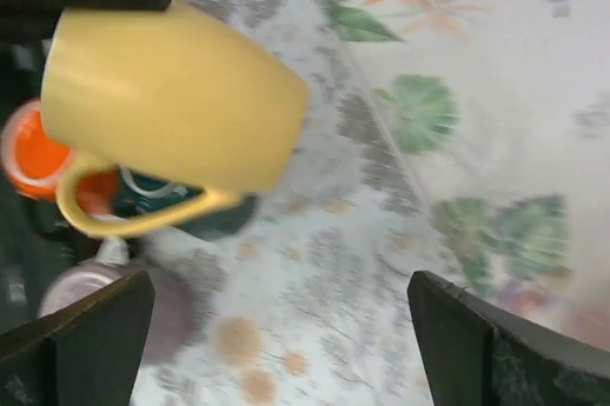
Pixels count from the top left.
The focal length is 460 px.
The breadth of the yellow mug is about 0.112 m.
